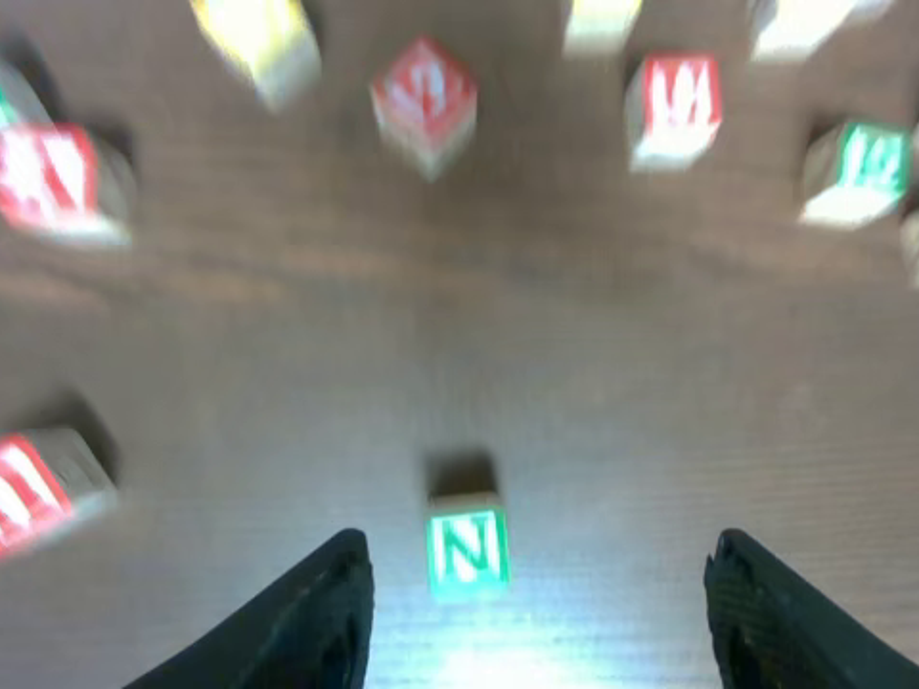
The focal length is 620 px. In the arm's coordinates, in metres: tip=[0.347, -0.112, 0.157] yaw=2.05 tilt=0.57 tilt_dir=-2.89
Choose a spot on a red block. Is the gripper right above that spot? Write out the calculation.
Red block: pixel (14, 492)
Where the gripper would land: (475, 464)
Gap right in the picture: about -0.157 m
Gap up in the picture: about -0.007 m
Picture right, in the arm's axes = (cos(yaw), sin(yaw)) = (cos(2.05), sin(2.05)) = (-0.461, 0.887)
Picture up, in the arm's axes = (-sin(yaw), cos(yaw)) = (-0.887, -0.461)
Move = gap right * picture right + gap up * picture up = -0.157 * (-0.461, 0.887) + (-0.007) * (-0.887, -0.461) = (0.079, -0.136) m
Target = tip + move = (0.347, -0.112) + (0.079, -0.136) = (0.426, -0.248) m
Distance to move = sqrt(0.079^2 + (-0.136)^2) = 0.157 m
Lined up (within 0.02 m)? 0.157 >= 0.02, so no
